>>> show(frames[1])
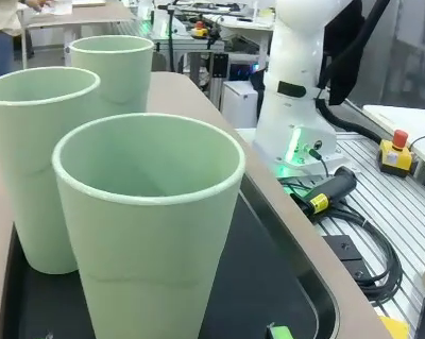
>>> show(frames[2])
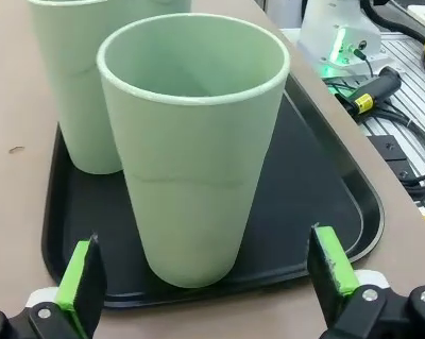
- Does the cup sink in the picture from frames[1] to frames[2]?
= no
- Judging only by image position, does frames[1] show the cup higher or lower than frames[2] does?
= lower
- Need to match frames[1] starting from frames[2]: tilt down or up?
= up
